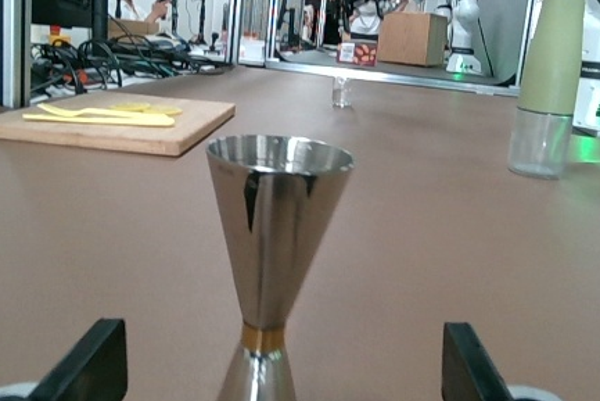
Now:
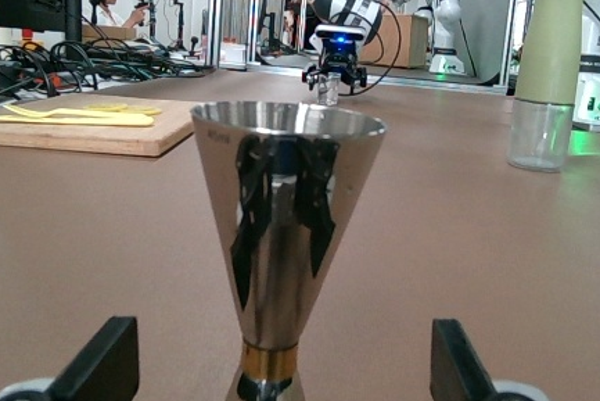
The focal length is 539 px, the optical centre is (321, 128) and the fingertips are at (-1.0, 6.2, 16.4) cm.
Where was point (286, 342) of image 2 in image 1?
[274, 323]
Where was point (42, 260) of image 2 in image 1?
[76, 250]
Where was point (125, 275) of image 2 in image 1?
[148, 266]
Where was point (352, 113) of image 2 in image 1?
[332, 145]
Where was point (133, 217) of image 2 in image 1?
[156, 213]
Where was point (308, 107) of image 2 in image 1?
[297, 140]
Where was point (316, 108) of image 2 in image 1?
[304, 141]
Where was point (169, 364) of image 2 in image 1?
[185, 343]
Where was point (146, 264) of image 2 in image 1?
[166, 257]
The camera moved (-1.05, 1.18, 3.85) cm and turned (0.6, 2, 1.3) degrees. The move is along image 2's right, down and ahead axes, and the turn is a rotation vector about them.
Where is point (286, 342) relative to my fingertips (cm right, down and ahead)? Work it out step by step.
Match in image 1: (274, 323)
Lens distortion: small
Corrected for the turn = (274, 323) rotated by (-0.6, -2, -1.3) degrees = (259, 331)
Shift in x = 259 - 286 = -27 px
Pixels from centre = 259 - 321 = -62 px
Depth = (focal length * move right - pixels from centre * move ahead) / shift = (539 * (-1.05) - (-62) * 3.85) / (-27) = (-565.95 - (-238.7)) / (-27) = -327.25 / (-27) = 12.1 cm
Right of the camera = (x - centre x) * depth / focal length = (286 - 321) * 12.1 / 539 = -0.8 cm
Down from the camera = (y - centre y) * depth / focal length = (342 - 128) * 12.1 / 539 = 4.8 cm
From the fingertips = (right, down, depth) - fingertips = (-0.8, 4.8, 12.1) - (-1.0, 6.2, 16.4) = (0.2, -1.4, -4.3) cm
Would closing now pinch that exact spot? maybe
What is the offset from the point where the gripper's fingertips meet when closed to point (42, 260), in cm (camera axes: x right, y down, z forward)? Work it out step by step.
Match in image 1: (76, 250)
Lens distortion: small, but the shift is too small to rely on once the turn is undone
Depth: about 29.6 cm
Right of the camera: about -15.5 cm
Down from the camera: about 7.3 cm
From the fingertips = (right, down, depth) - fingertips = (-15.5, 7.3, 29.6) - (-1.0, 6.2, 16.4) = (-14.5, 1.1, 13.2) cm
Would closing now pinch that exact spot? no
